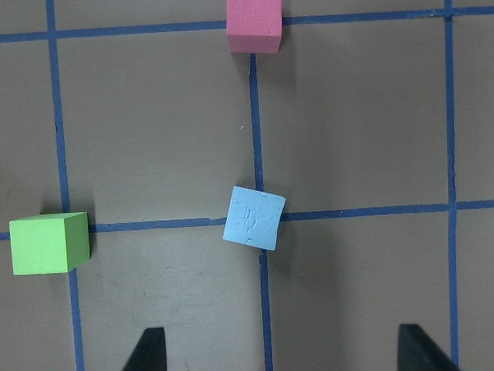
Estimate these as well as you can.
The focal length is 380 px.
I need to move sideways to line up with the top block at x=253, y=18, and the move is 10mm to the left.
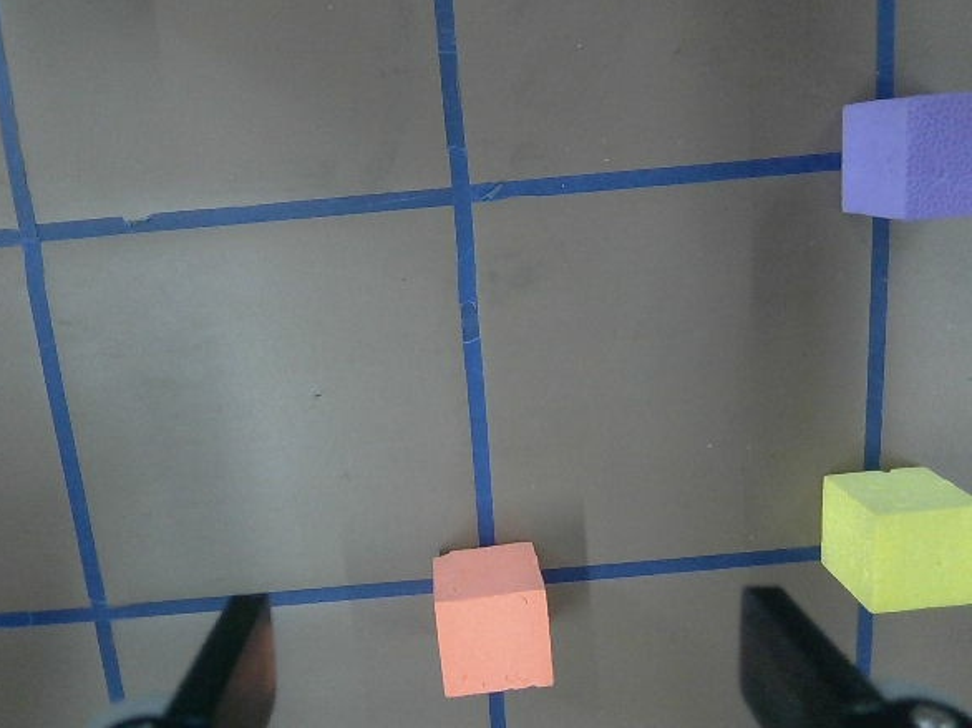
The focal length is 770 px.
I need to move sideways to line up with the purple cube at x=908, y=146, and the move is 210mm to the right.
